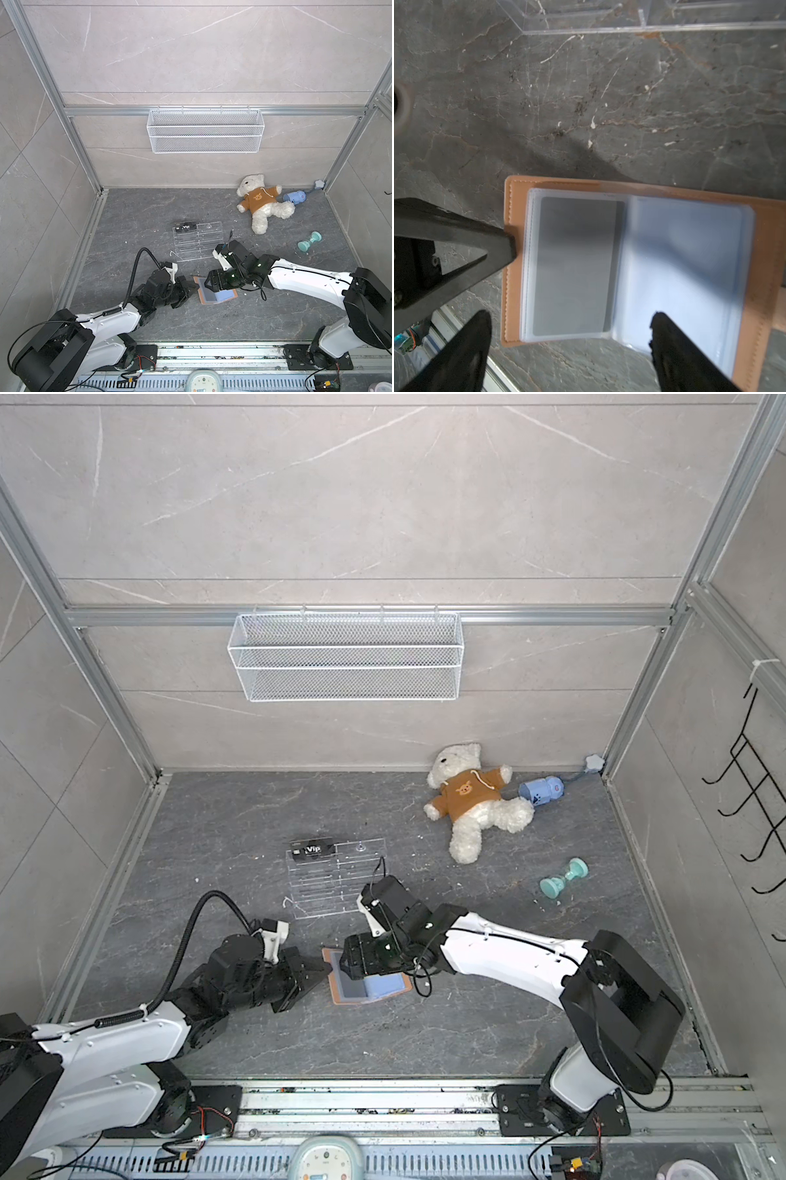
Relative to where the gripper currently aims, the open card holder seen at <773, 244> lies 100mm to the right and 19mm up.
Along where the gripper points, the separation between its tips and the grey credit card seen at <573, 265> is 35mm.
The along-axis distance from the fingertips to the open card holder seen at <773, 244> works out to 23mm.
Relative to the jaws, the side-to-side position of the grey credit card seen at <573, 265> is 2mm to the right.
